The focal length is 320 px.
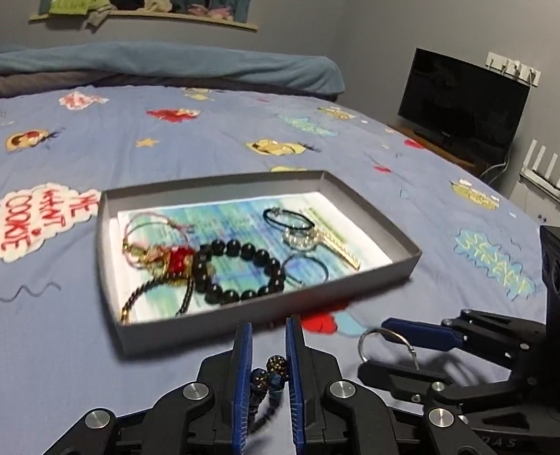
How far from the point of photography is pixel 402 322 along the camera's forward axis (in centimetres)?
20.9

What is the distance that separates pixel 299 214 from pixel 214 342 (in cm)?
21.2

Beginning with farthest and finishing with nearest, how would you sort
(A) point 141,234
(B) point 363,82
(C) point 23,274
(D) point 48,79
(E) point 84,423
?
1. (B) point 363,82
2. (D) point 48,79
3. (A) point 141,234
4. (C) point 23,274
5. (E) point 84,423

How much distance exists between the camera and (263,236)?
34.9 centimetres

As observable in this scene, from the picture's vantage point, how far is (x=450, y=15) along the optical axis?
4.835 feet

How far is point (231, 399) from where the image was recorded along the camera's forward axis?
7.5 cm

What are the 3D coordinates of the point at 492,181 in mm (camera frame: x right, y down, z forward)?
(1050, -247, 1336)

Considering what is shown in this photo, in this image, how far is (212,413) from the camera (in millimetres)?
72

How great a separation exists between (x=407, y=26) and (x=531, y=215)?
1.477 m

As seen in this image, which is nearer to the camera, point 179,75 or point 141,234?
point 141,234

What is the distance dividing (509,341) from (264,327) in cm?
18.5

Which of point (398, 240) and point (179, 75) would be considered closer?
point (398, 240)

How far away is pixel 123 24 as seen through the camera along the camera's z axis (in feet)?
5.427

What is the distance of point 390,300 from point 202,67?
1070 mm

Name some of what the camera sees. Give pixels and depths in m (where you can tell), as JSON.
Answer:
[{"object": "grey tray", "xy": [209, 325], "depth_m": 0.213}, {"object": "black bead bracelet", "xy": [243, 270]}]

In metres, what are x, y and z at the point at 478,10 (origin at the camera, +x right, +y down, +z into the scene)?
(1.171, -1.309, 1.307)

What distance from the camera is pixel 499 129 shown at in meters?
1.234

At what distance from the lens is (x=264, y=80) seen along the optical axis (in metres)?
1.150
